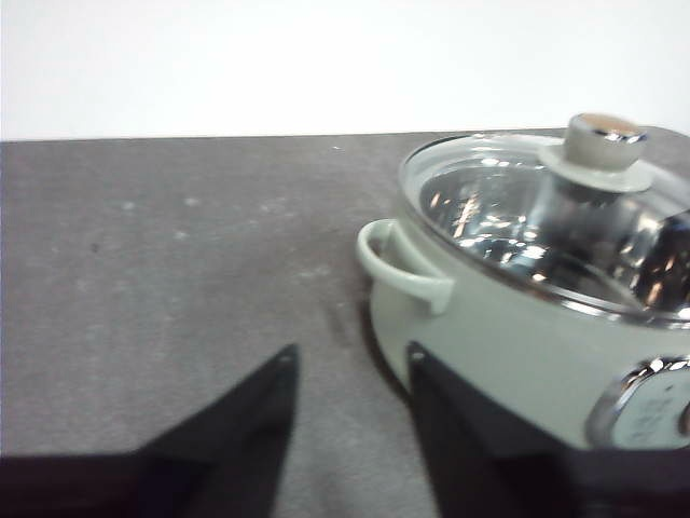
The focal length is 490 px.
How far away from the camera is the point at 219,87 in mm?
682

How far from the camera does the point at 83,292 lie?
1.345ft

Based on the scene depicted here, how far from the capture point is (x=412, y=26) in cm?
71.7

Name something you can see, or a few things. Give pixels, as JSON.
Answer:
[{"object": "lid", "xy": [540, 221]}]

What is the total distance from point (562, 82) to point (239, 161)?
57.4 centimetres

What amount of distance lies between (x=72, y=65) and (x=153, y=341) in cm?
43.2

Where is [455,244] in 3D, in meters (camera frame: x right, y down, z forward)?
(0.057, -0.008, 0.271)

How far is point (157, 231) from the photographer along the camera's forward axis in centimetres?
49.9

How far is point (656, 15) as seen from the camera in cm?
83.7

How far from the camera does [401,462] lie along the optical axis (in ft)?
1.030

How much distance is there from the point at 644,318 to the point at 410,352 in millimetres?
148

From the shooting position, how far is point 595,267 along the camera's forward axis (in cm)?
41.9

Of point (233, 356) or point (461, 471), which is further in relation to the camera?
point (233, 356)

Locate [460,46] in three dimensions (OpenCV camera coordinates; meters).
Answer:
(0.166, -0.328, 0.758)

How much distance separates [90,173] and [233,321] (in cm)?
31.9

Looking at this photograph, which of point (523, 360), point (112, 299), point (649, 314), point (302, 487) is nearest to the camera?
point (649, 314)

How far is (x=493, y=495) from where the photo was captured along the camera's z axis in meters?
0.076

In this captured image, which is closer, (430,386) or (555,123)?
(430,386)
